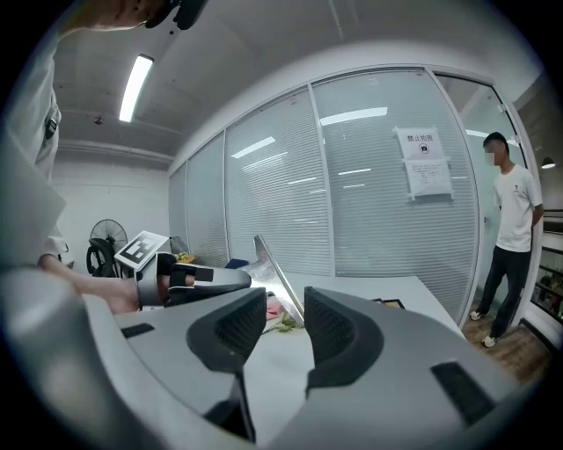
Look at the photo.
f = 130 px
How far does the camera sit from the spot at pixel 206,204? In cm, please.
Approx. 163.6 cm
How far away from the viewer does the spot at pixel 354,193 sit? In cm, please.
Approx. 80.8 cm
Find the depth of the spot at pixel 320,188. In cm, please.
Approx. 90.8 cm
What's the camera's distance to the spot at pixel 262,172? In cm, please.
Approx. 114.8 cm
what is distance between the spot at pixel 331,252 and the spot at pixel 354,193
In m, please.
Approx. 0.426 m
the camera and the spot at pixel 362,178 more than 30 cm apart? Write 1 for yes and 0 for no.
1
